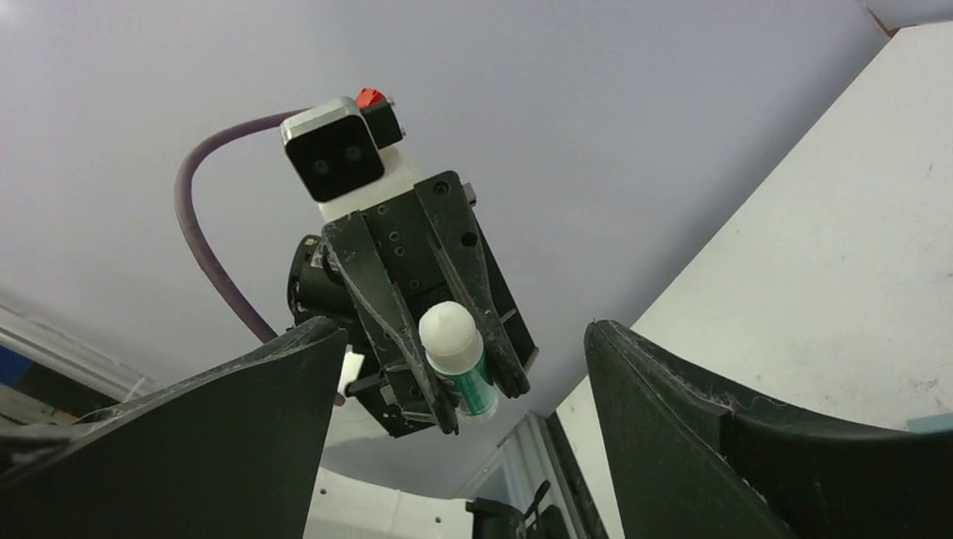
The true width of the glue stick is 1.6cm.
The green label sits 16.8cm from the camera.
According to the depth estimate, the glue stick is 15.1cm from the camera.
